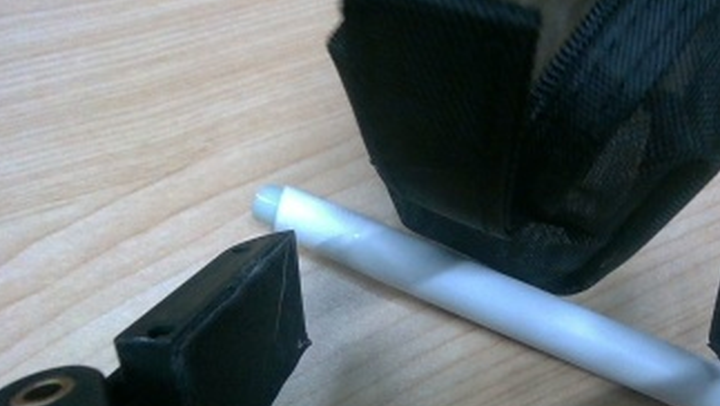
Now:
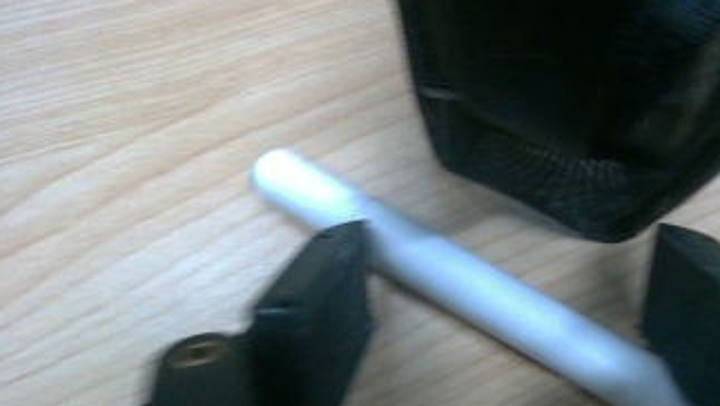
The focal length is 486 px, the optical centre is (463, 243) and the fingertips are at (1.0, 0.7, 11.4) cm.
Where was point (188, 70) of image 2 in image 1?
[169, 132]
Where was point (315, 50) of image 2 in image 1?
[288, 111]
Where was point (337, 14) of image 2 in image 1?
[310, 76]
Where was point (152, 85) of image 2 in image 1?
[135, 147]
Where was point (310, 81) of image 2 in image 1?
[284, 141]
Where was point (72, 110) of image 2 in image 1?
[58, 172]
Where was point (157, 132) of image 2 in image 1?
[137, 192]
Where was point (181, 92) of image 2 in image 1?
[162, 153]
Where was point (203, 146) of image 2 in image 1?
[182, 204]
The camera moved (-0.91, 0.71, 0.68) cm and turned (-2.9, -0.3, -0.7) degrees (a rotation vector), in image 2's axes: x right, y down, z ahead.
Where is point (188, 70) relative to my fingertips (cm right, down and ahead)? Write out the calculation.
Same point in image 1: (169, 132)
Lens distortion: small
Without the rotation = (169, 132) rotated by (2.9, 0.3, 0.7) degrees = (170, 103)
Parallax in y = 103 - 70 = 33 px
Pixels from centre = 103 - 243 = -140 px
Depth = (focal length * move down - pixels from centre * move ahead) / parallax = (486 * 0.71 - (-140) * 0.68) / 33 = (345.06 - (-95.2)) / 33 = 440.26 / 33 = 13.3 cm
Right of the camera = (x - centre x) * depth / focal length = (188 - 463) * 13.3 / 486 = -7.5 cm
Down from the camera = (y - centre y) * depth / focal length = (70 - 243) * 13.3 / 486 = -4.7 cm
Offset = (right, down, depth) - fingertips = (-7.5, -4.7, 13.3) - (1.0, 0.7, 11.4) = (-8.5, -5.4, 1.9) cm
Between the fingers? no
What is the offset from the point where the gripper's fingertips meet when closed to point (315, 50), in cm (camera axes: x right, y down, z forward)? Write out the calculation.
Same point in image 1: (288, 111)
Lens distortion: small
Without the rotation = (288, 111) rotated by (2.9, 0.3, 0.7) degrees = (290, 82)
Parallax in y = 82 - 50 = 32 px
Pixels from centre = 82 - 243 = -161 px
Depth = (focal length * move down - pixels from centre * move ahead) / parallax = (486 * 0.71 - (-161) * 0.68) / 32 = (345.06 - (-109.48)) / 32 = 454.54 / 32 = 14.2 cm
Right of the camera = (x - centre x) * depth / focal length = (315 - 463) * 14.2 / 486 = -4.3 cm
Down from the camera = (y - centre y) * depth / focal length = (50 - 243) * 14.2 / 486 = -5.6 cm
Offset = (right, down, depth) - fingertips = (-4.3, -5.6, 14.2) - (1.0, 0.7, 11.4) = (-5.3, -6.3, 2.8) cm
Between the fingers? no
